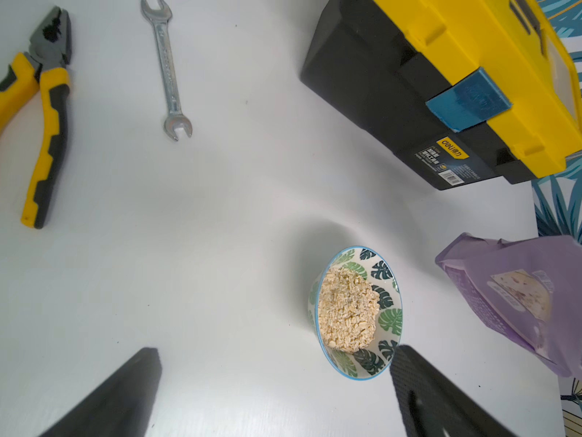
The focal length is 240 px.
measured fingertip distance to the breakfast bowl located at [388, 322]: 8.9 inches
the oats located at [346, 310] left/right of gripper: right
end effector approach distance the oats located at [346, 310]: 5.1 inches
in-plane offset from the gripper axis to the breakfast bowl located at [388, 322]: right: 5.0 inches and down: 5.3 inches
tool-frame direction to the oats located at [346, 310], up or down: down
